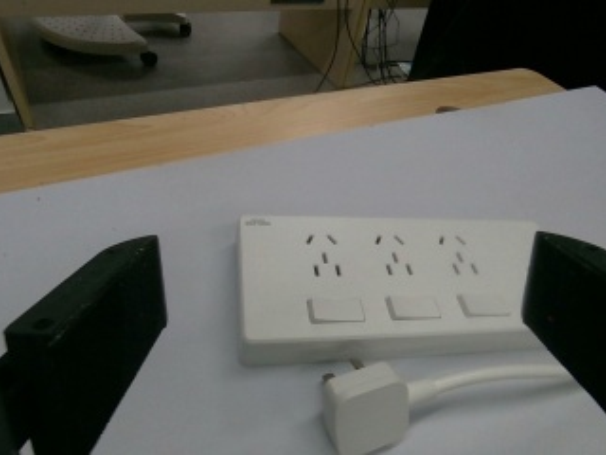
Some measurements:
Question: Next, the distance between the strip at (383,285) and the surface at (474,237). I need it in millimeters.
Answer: 85

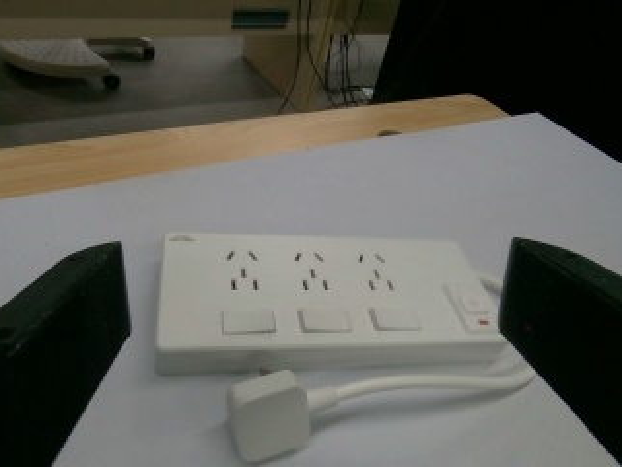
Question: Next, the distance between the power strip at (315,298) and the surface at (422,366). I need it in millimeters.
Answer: 80

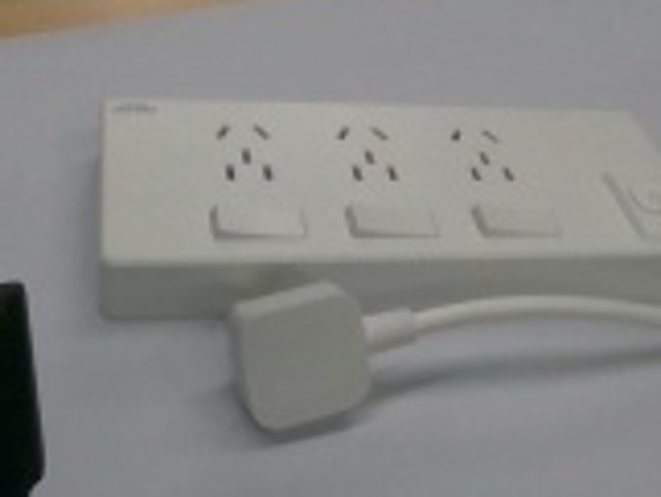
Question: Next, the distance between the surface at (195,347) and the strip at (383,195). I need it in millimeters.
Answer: 83

